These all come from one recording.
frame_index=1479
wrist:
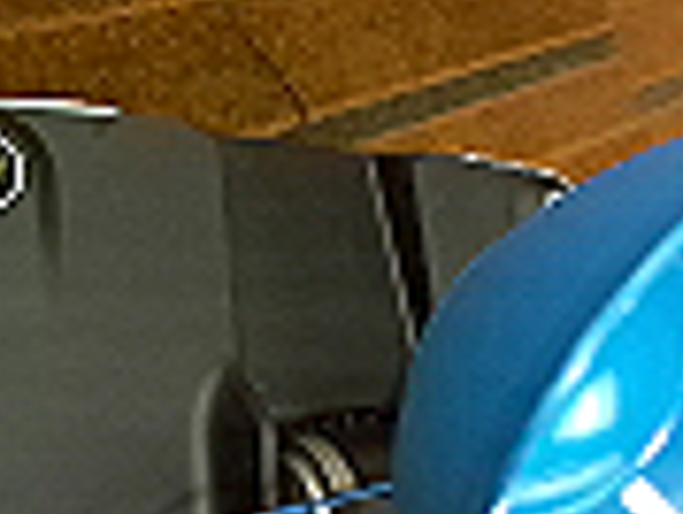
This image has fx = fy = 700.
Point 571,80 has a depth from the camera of 48.2 in.
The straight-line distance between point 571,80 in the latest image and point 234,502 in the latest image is 39.8 in.
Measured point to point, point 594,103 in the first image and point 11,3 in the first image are 36.9 in apart.
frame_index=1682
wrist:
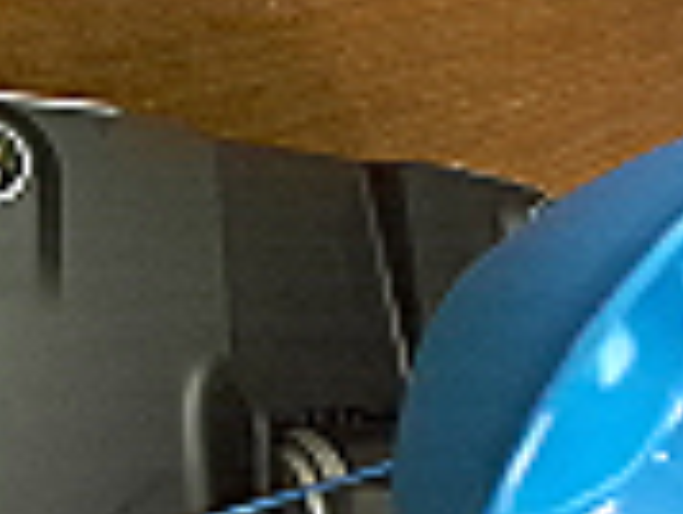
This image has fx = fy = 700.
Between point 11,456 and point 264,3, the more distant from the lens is point 264,3.
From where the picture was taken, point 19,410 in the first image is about 16.4 in away.
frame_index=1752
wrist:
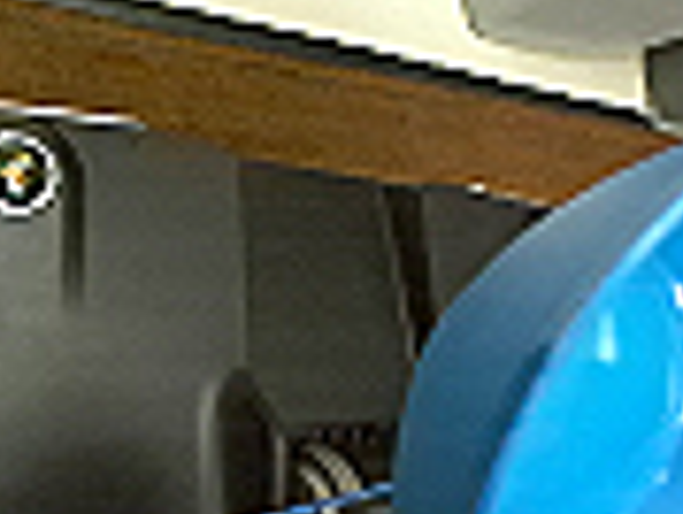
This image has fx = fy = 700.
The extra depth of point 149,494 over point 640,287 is 10.2 in.
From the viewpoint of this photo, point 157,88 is 32.0 in away.
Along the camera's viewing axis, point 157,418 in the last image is 18.3 in out.
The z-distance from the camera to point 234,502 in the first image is 17.6 in.
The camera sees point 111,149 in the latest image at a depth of 20.1 in.
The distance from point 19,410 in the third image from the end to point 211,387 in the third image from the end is 4.9 in.
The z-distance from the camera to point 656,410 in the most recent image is 7.8 in.
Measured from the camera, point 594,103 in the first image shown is 49.2 in away.
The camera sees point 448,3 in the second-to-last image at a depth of 40.7 in.
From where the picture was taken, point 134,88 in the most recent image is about 31.5 in away.
